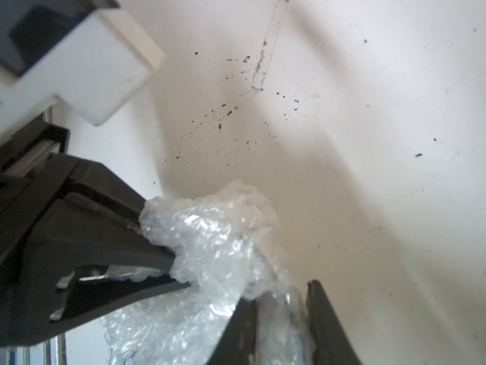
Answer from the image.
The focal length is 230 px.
Q: Is the bubble wrap @ <164, 333> sitting left or right of the fingertips? Reply in plain English.
A: Hmm, left.
Q: From the camera's perspective on the wrist, up or down to point at the bubble wrap @ <164, 333>? Reply in plain English.
A: Down in the wrist-cam view.
Q: what depth is the bubble wrap @ <164, 333> at
No need to be exact. Reply in plain English.
A: The bubble wrap @ <164, 333> sits about 5in away.
